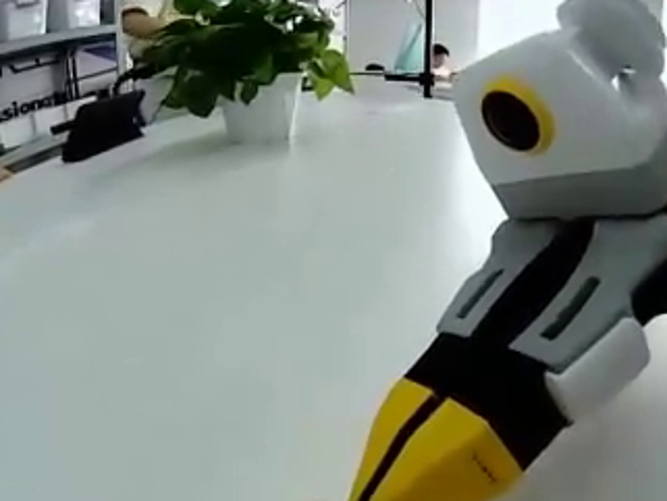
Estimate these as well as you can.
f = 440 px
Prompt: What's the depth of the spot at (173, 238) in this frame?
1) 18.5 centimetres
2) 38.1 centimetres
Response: 2

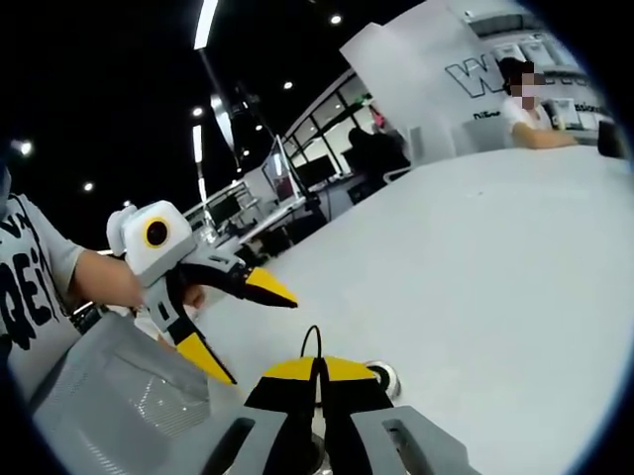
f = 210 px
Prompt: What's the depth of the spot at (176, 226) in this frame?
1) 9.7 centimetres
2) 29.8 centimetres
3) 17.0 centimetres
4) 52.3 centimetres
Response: 3

